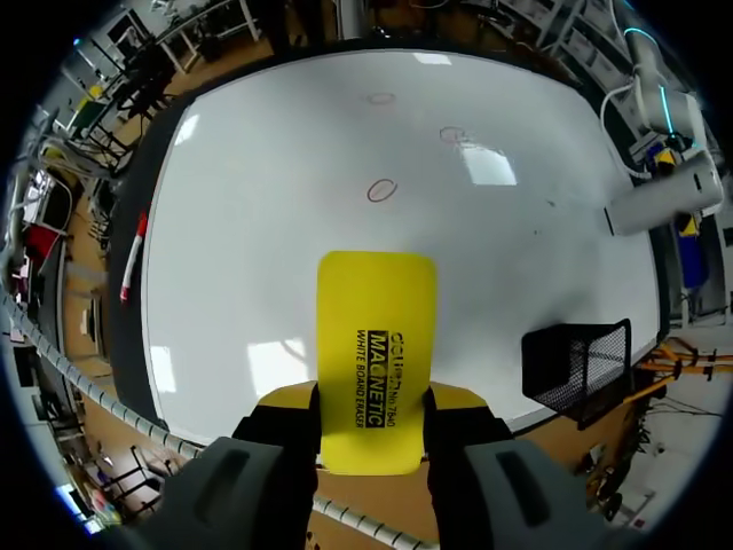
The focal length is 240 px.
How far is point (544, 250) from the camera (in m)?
0.224
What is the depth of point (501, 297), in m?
0.218
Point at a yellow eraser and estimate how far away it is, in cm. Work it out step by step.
Location: (375, 308)
Edges: (318, 363), (430, 363)
Size in pixels = 430 - 318 = 112 px
Actual size ≈ 4.3 cm
Depth = focal length · actual size / size in pixels = 240 · 4.3 / 112 = 9.2 cm
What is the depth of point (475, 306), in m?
0.218
